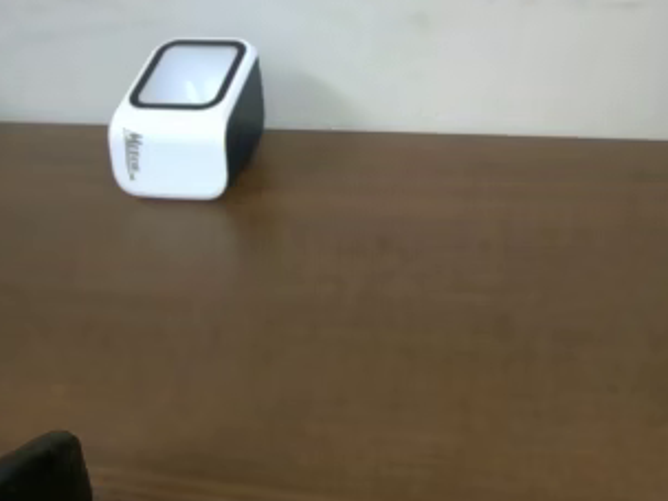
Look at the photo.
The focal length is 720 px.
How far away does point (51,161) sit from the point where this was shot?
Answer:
0.635 metres.
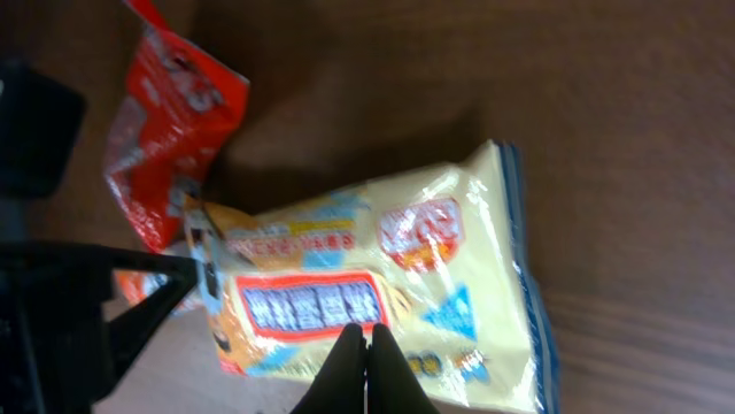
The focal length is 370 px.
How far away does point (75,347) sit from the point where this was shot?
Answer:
0.138 metres.
